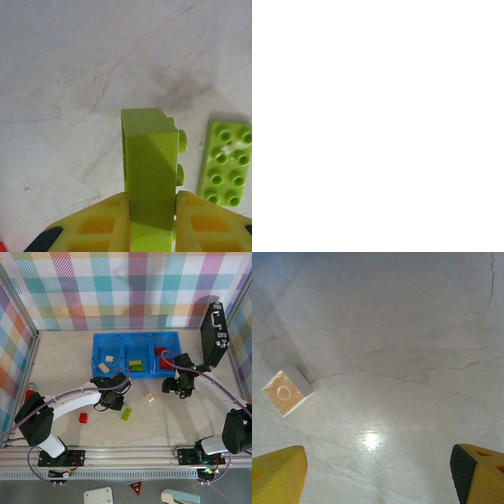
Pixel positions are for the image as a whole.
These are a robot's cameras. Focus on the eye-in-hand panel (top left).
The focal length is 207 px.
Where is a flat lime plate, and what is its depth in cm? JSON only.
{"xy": [227, 162], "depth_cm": 14.4}
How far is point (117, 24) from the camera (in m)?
0.132
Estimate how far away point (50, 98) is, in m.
0.142
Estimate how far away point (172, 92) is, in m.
0.143
